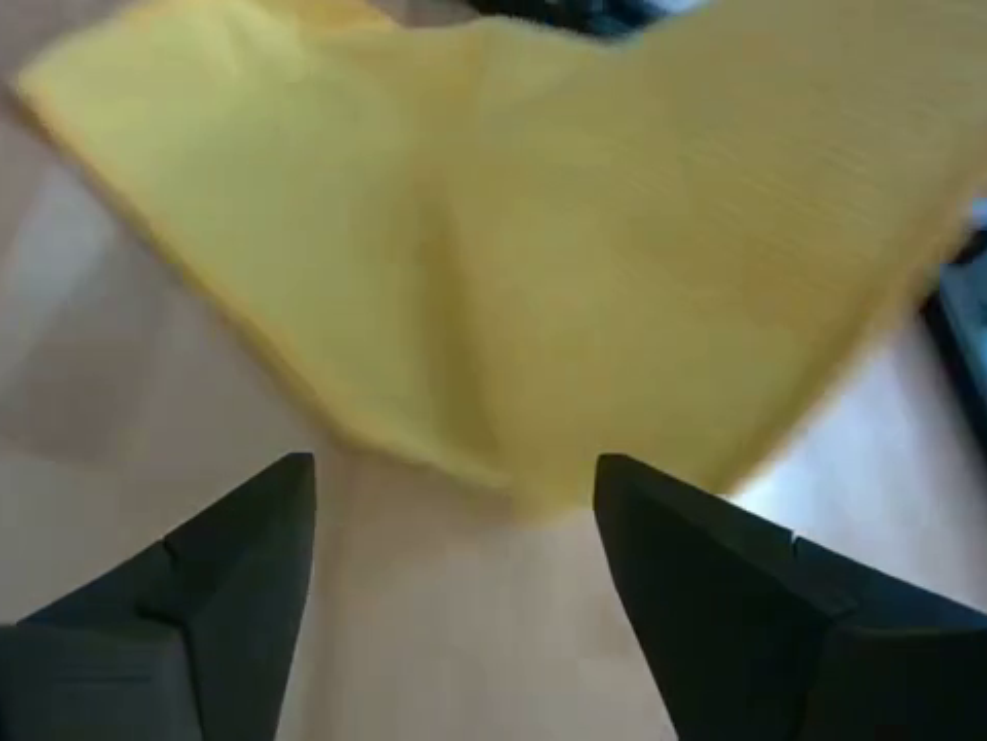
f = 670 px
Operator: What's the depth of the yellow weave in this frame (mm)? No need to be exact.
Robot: 231 millimeters.
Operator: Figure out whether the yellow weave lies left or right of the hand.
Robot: Left.
